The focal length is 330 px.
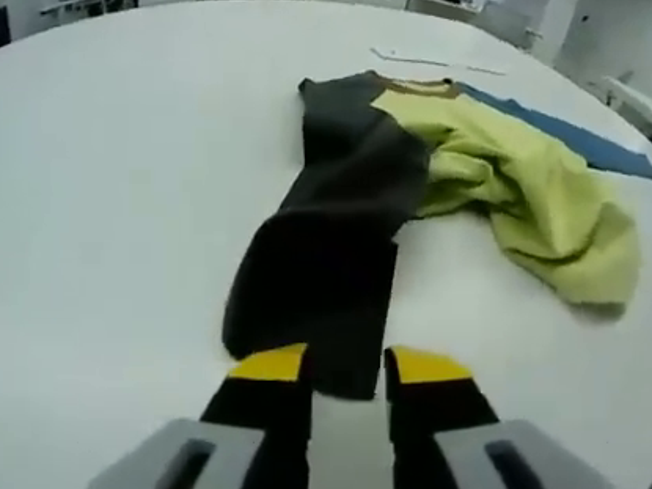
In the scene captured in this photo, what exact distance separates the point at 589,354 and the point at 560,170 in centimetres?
13.4

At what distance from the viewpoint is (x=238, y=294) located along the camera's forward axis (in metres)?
0.138

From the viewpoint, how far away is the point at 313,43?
0.458m

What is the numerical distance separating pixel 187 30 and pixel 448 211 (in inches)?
22.09

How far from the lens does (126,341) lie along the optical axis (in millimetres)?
130

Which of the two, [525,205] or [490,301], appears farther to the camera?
[525,205]

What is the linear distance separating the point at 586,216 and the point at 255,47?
461 millimetres

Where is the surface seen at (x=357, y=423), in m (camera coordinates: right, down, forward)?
(0.012, 0.075, 0.123)

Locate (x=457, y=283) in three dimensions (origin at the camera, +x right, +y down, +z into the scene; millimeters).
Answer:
(74, 23, 176)

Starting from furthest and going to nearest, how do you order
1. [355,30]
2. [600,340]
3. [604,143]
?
[355,30]
[604,143]
[600,340]

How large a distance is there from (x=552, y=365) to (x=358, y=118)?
204 mm

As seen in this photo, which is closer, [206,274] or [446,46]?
[206,274]

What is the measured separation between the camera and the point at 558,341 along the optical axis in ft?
0.497

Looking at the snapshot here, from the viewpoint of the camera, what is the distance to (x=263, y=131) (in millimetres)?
256

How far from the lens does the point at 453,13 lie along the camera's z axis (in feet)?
7.294

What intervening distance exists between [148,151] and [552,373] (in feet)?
1.007

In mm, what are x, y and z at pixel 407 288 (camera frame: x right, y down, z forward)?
(43, 24, 171)

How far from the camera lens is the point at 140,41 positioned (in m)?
0.425

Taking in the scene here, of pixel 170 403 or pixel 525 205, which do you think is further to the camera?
pixel 525 205

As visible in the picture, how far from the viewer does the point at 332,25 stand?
0.571 m

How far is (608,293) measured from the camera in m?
0.158

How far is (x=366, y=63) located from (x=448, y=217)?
308 millimetres

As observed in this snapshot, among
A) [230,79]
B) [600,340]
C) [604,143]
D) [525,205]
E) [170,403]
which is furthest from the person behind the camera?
[604,143]
